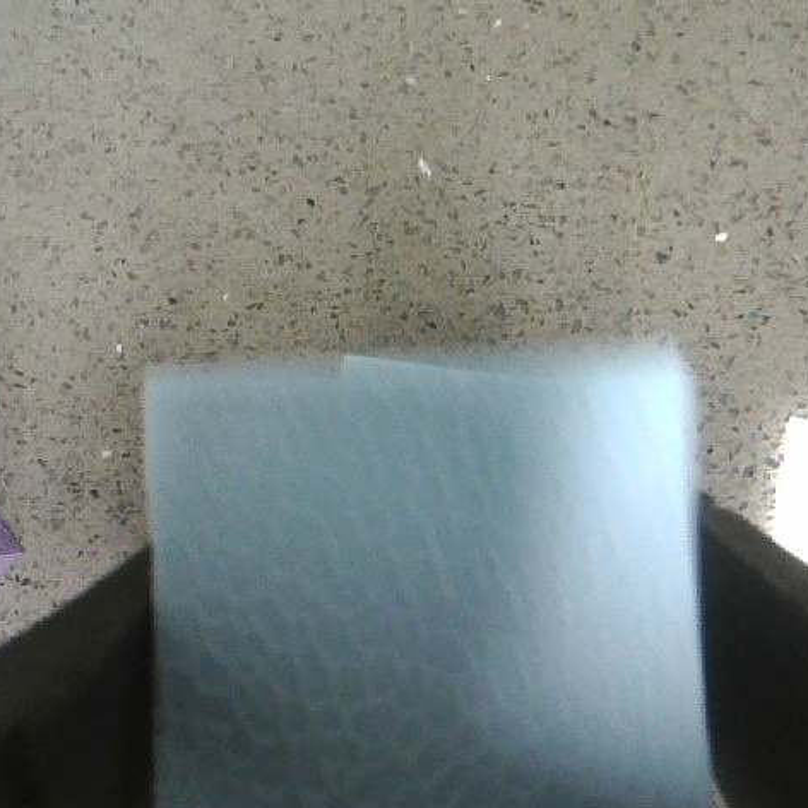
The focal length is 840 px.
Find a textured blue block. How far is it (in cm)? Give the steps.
Pixel: (425, 582)
Edges: (155, 595), (696, 586)
Span in pixels = √((696 − 155)² + (595 − 586)²) = 541 px
Physical span ≈ 5.4 cm
Depth = focal length × physical span ÷ span in pixels = 840 × 5.4 ÷ 541 = 8.4 cm
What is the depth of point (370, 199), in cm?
22.4
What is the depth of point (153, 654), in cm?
8.5
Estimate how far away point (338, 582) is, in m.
0.083
